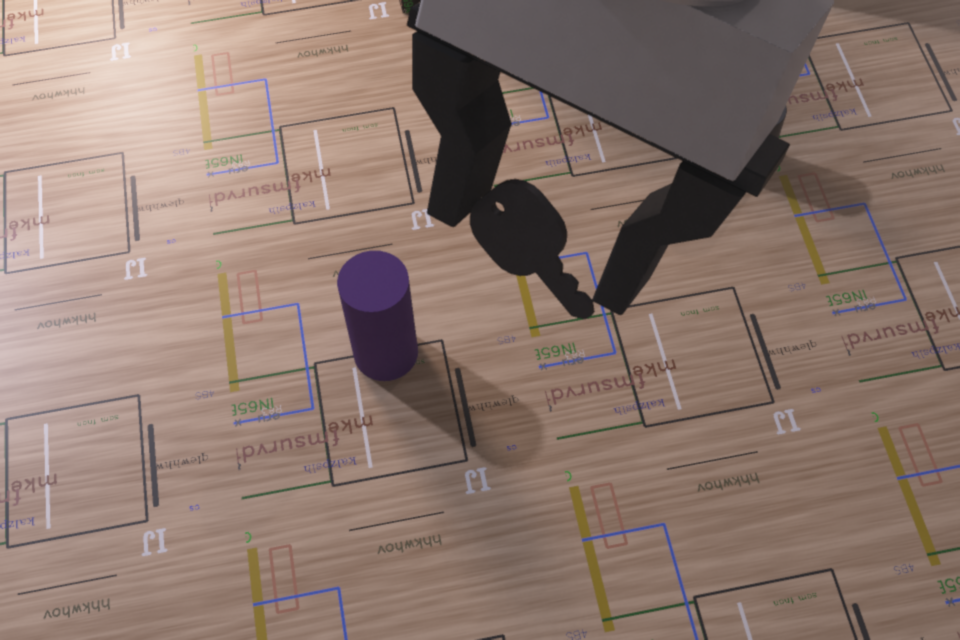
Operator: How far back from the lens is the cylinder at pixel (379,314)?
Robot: 62.6 cm
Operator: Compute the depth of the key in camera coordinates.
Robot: 34.3 cm
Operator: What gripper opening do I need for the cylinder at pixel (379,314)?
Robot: 3.5 cm
